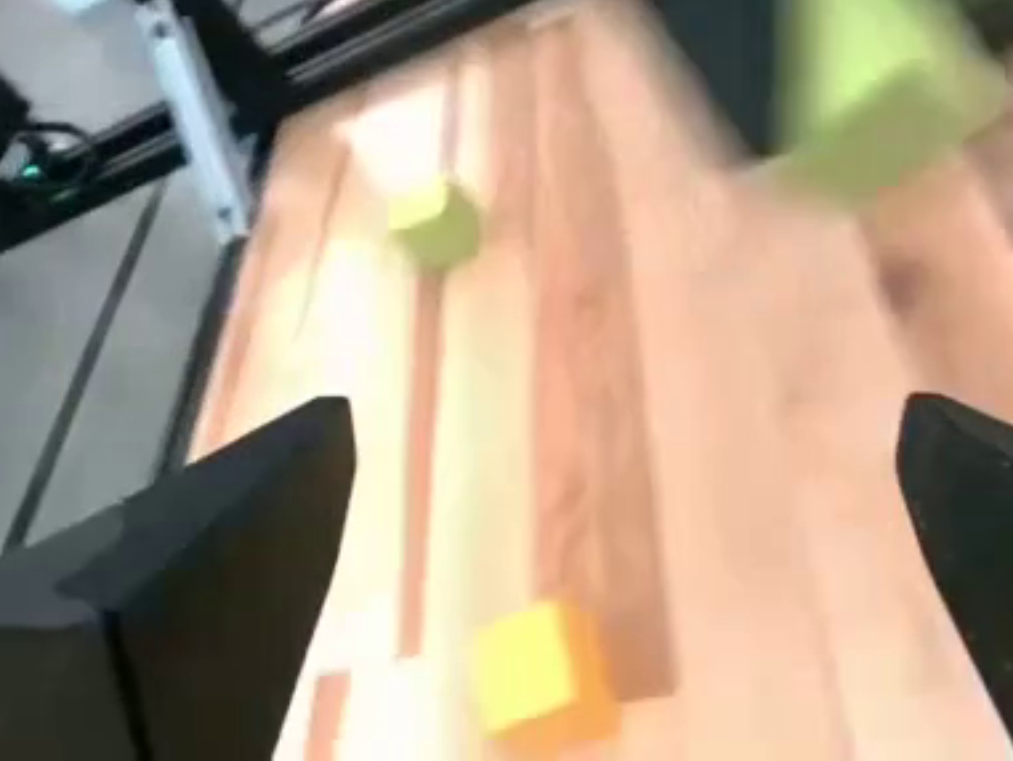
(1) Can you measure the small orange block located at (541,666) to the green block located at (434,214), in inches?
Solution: Estimated: 8.3 inches.
